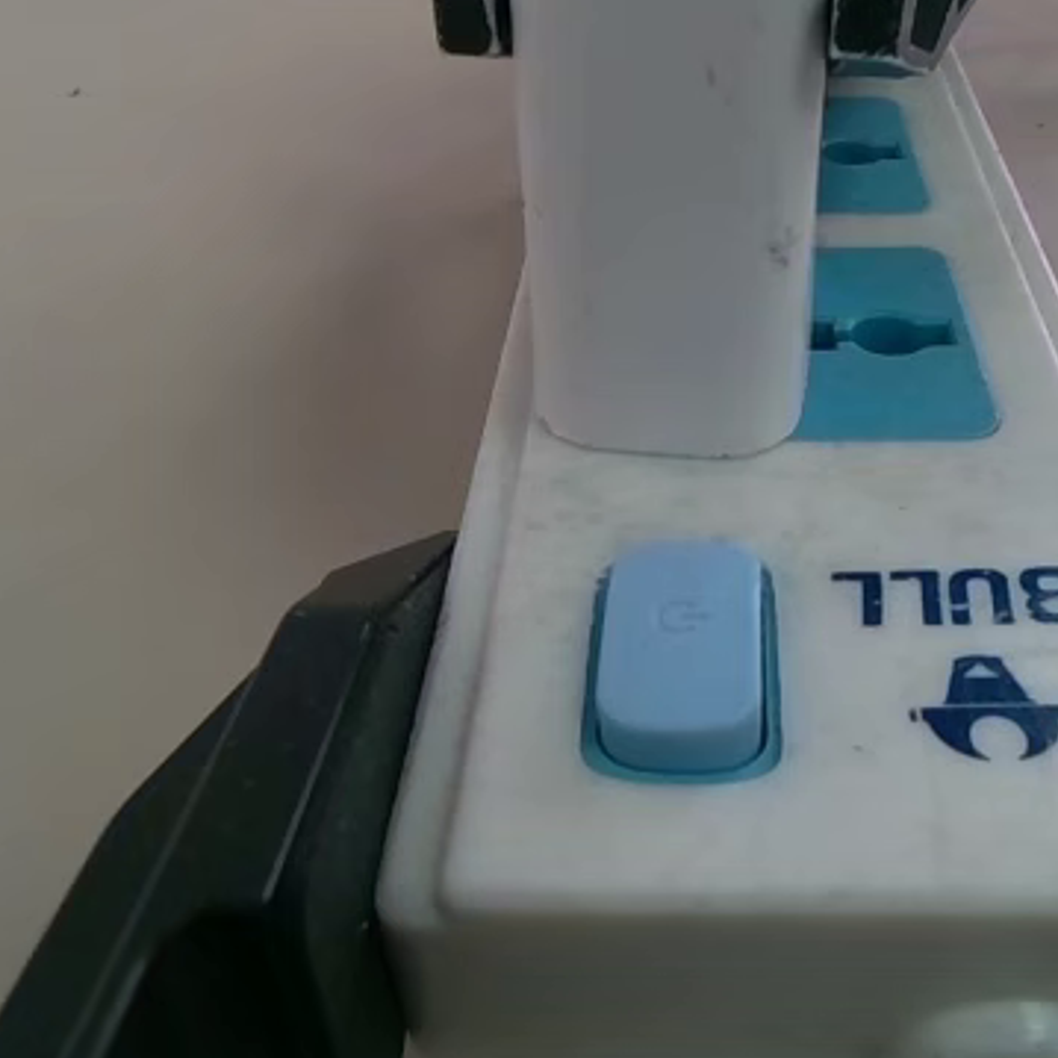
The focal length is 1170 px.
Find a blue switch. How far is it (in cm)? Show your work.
Pixel: (682, 664)
Edge pixels: (590, 660), (767, 660)
Apparent span = 767 - 590 = 177 px
True span: about 1.2 cm
Depth = focal length * true span / apparent span = 1170 * 1.2 / 177 = 7.9 cm
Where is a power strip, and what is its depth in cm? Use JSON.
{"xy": [923, 752], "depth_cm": 7.7}
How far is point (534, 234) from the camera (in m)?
0.094
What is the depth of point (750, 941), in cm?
7.1
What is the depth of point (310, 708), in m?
0.072
